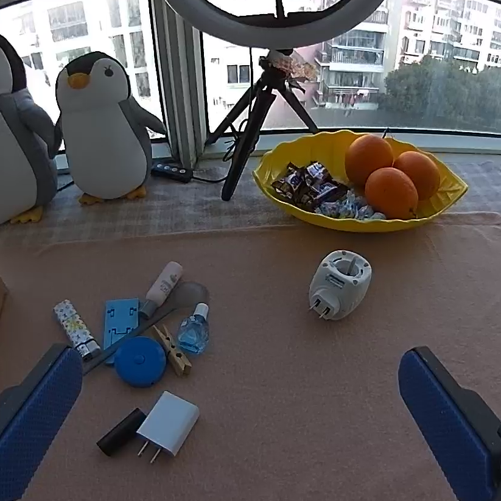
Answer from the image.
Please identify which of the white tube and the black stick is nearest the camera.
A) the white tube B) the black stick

B

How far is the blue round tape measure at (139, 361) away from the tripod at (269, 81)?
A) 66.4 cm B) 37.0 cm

B

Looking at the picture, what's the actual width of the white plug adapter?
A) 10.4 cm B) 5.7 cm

B

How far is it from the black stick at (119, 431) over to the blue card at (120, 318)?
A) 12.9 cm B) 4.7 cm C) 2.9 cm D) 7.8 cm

A

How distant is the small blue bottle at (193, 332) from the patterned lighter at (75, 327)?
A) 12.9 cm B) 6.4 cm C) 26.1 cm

A

